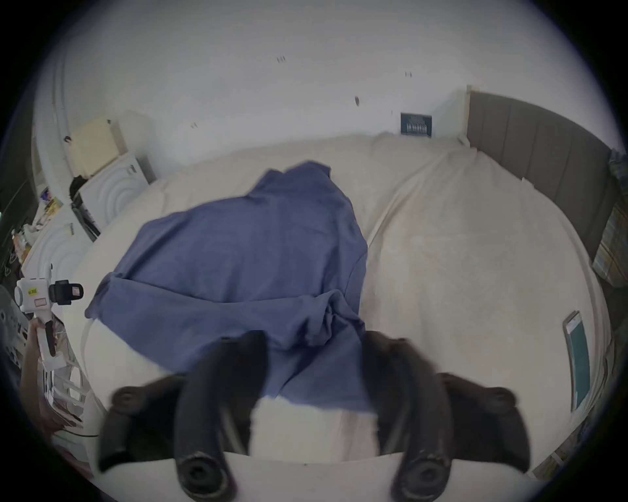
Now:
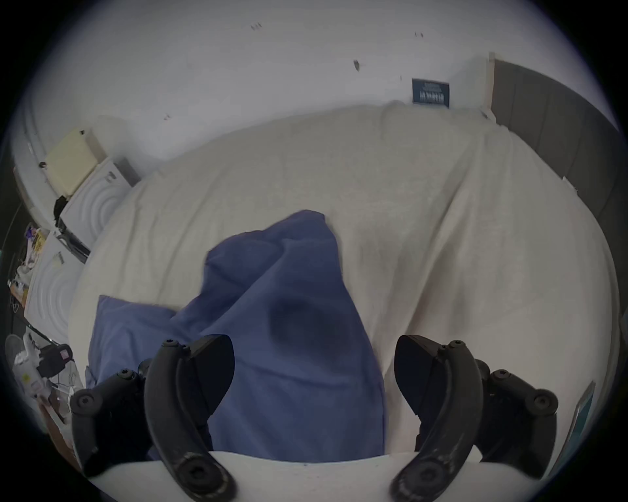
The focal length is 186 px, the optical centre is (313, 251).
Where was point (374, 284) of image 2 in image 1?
[359, 213]
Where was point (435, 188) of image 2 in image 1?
[398, 179]
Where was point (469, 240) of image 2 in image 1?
[416, 198]
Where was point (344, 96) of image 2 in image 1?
[346, 128]
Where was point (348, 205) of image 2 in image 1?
[345, 186]
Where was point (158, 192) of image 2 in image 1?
[189, 183]
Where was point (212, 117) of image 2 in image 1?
[236, 132]
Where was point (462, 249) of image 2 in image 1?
[411, 201]
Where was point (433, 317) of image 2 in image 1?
[393, 225]
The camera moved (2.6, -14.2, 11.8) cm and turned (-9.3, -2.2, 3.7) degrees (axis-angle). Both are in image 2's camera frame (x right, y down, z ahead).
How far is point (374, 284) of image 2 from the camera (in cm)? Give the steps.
Same point in image 1: (359, 213)
Lens distortion: small
Without the rotation = (359, 213) rotated by (9.3, 2.2, -3.7) degrees = (365, 176)
Parallax in y = 176 - 284 = -108 px
Pixels from centre = 176 - 251 = -75 px
Depth = (focal length * move down - pixels from centre * move ahead) / parallax = (186 * (-14.2) - (-75) * 11.8) / (-108) = (-2641.2 - (-885)) / (-108) = -1756.2 / (-108) = 16.3 cm
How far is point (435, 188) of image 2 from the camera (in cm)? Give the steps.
Same point in image 1: (398, 179)
Lens distortion: too large to triangulate
Estimated depth: about 20.4 cm
